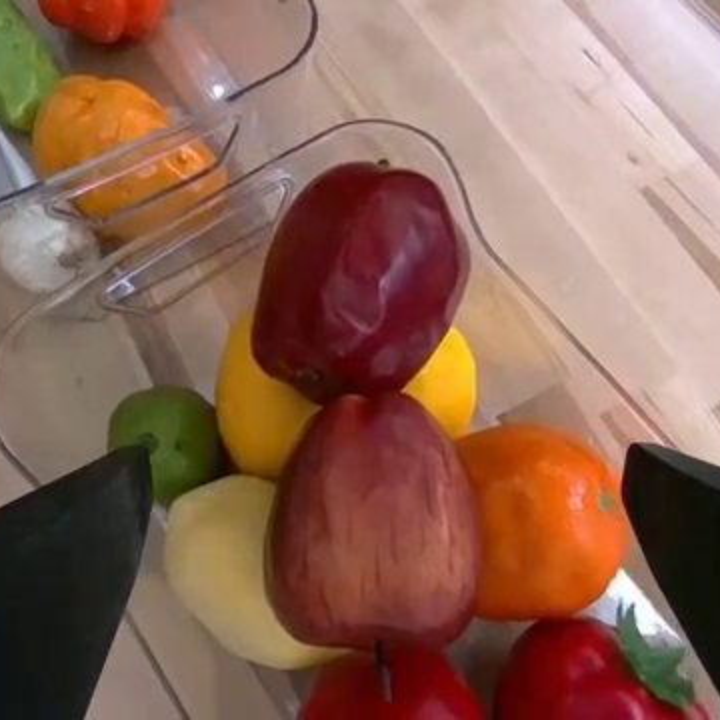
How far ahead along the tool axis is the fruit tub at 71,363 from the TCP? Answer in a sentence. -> Only counting the approach direction, the fruit tub at 71,363 is forward of the fingertip plane by 19 cm.
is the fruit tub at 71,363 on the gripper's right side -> No
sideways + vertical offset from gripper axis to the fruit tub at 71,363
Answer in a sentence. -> The sideways and vertical offset from the gripper's axis to the fruit tub at 71,363 is 14 cm to the left and 5 cm down.
